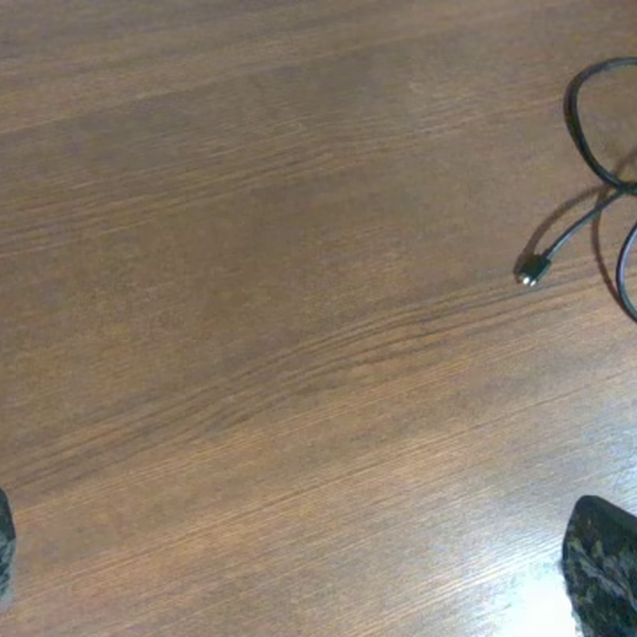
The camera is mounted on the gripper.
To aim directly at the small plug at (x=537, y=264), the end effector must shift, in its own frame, down.
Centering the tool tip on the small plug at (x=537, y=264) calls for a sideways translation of 19.8 cm right.
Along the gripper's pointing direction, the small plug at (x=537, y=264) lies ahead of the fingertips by 38.2 cm.
